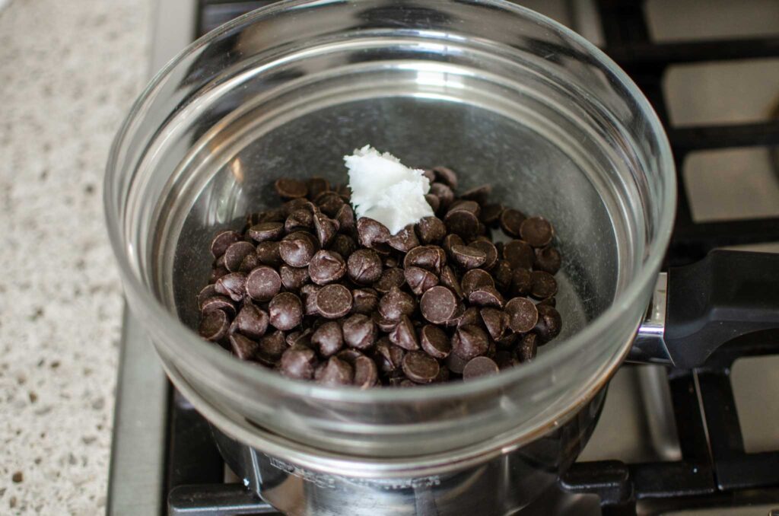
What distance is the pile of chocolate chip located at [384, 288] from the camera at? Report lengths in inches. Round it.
Around 15 inches.
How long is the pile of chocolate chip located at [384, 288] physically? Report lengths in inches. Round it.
Probably 4 inches.
